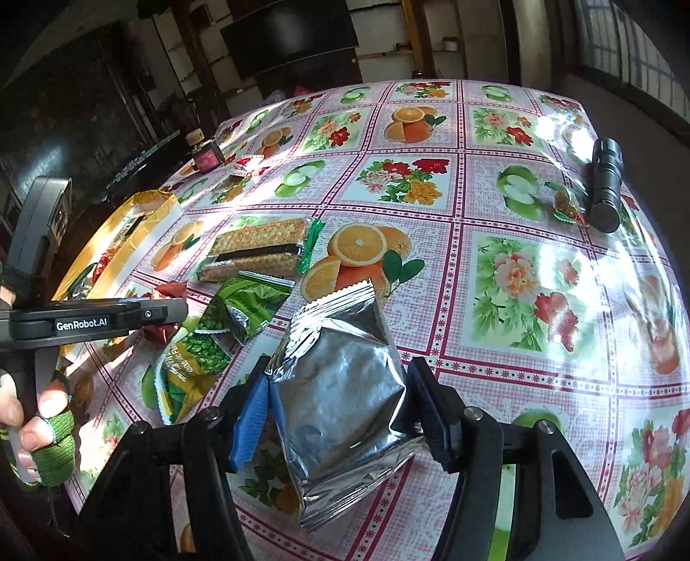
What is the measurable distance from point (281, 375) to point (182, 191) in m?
0.475

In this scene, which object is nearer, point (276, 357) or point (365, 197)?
point (276, 357)

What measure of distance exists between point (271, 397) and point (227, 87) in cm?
319.1

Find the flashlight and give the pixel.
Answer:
(606, 184)

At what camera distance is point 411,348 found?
142 millimetres

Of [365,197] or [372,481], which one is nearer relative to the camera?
[372,481]

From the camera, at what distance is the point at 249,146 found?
0.433 metres

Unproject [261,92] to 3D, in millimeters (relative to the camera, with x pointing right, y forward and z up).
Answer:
(-809, 2047, 2011)

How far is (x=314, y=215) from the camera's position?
238mm

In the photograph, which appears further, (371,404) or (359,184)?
(359,184)

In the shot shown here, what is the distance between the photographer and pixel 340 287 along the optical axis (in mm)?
180

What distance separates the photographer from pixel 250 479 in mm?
112

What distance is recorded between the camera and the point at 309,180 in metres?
0.284

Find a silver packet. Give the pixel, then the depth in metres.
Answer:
(345, 388), 0.100 metres

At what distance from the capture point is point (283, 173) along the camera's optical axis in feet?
1.039

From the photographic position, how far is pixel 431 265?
0.174 metres

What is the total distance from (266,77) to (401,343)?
283.2 centimetres

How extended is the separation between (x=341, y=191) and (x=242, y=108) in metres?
2.964

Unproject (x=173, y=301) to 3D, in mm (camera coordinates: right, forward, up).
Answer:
(-126, 171, -7)
